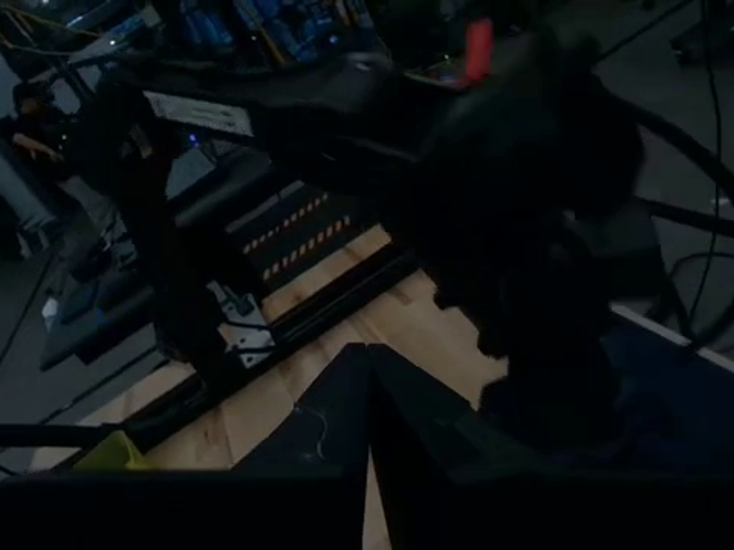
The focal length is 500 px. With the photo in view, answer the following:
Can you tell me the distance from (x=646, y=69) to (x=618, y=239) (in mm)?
3149

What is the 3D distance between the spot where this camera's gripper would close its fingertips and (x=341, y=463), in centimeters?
5.2

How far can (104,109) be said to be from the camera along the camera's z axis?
0.364 metres

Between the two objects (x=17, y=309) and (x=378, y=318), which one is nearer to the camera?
(x=378, y=318)

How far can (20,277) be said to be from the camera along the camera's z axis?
15.712 feet

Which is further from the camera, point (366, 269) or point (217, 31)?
point (217, 31)

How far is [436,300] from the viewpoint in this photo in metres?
0.301

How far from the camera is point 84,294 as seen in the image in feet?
3.485

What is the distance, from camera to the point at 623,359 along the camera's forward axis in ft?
1.380

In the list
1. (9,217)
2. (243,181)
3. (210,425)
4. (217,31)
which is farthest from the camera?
(9,217)

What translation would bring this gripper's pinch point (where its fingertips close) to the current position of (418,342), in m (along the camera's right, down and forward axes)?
(0.058, 0.061, 0.484)

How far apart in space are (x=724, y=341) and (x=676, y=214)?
1.973 ft

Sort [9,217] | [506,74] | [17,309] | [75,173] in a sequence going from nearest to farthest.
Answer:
[506,74] < [75,173] < [17,309] < [9,217]

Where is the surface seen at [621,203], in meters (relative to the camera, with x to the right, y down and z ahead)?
(0.125, -0.035, 0.257)

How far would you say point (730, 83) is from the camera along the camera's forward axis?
2386mm

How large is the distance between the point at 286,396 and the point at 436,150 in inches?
17.67

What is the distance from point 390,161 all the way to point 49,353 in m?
0.925

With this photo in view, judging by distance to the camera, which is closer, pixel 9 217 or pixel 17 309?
pixel 17 309

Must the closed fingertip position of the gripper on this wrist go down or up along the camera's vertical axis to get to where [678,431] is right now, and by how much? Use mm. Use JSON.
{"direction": "down", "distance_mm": 98}

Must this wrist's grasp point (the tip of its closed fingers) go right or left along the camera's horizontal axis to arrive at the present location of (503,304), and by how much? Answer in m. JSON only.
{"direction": "right", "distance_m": 0.075}

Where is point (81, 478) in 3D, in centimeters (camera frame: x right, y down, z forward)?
(-2.0, 1.4, 3.2)

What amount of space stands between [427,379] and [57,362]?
1.020 m

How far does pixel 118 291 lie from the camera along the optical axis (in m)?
0.968

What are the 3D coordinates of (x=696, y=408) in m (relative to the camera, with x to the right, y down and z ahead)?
(0.244, 0.100, 0.390)

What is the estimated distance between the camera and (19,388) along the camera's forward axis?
3.056 metres

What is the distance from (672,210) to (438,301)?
6.192 feet

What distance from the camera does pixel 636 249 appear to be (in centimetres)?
26.9
